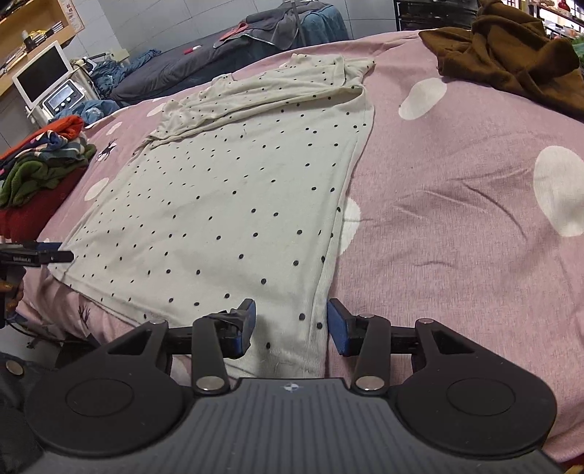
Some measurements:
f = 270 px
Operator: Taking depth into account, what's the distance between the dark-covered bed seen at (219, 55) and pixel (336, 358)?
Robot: About 47.2 in.
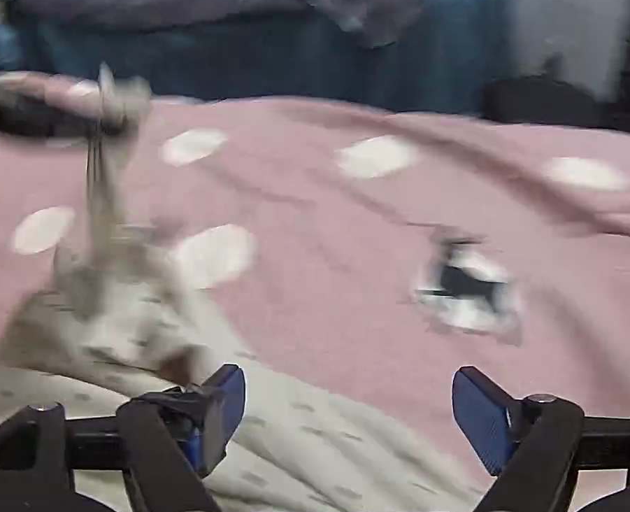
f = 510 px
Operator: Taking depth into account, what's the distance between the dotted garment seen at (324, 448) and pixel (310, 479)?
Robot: About 0.8 in.
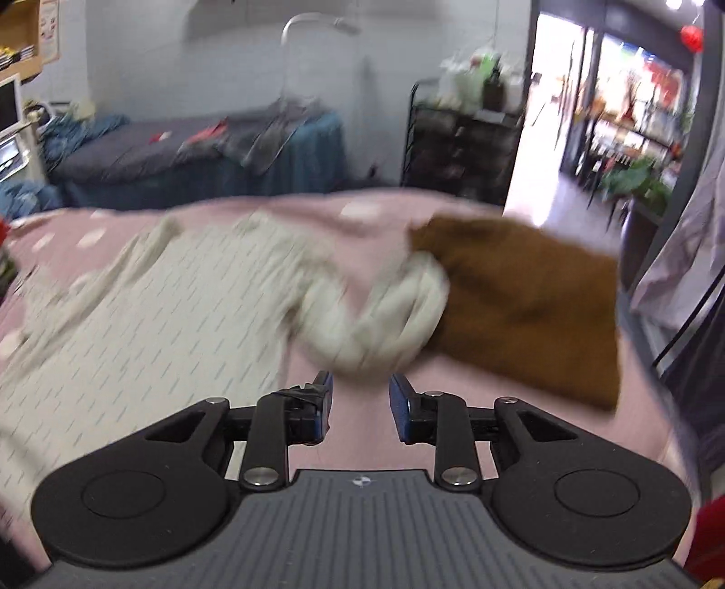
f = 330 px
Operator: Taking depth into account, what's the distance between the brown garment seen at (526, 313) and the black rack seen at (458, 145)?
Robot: About 32.0 in.
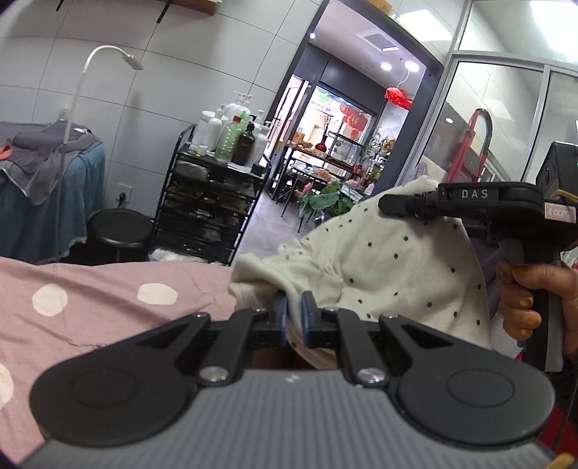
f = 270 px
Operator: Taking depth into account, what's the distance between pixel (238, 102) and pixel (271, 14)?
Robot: About 21.4 in.
